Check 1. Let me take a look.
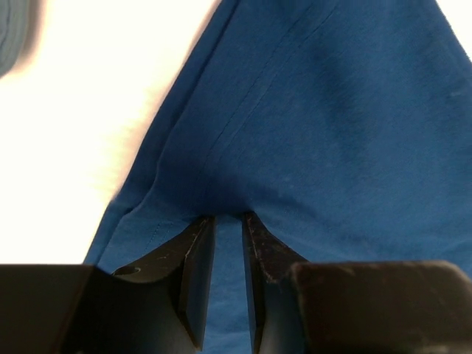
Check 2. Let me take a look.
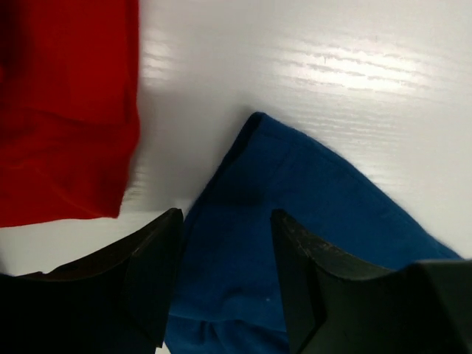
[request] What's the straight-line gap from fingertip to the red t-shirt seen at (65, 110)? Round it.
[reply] 8 centimetres
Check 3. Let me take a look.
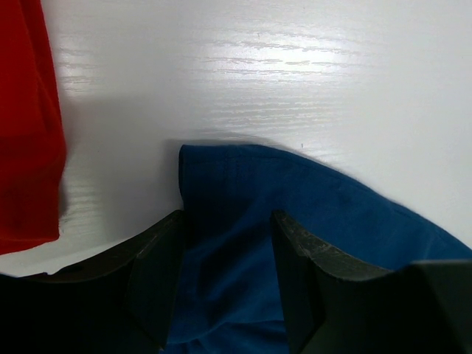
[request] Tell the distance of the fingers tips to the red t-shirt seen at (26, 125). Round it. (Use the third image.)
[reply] 9 centimetres
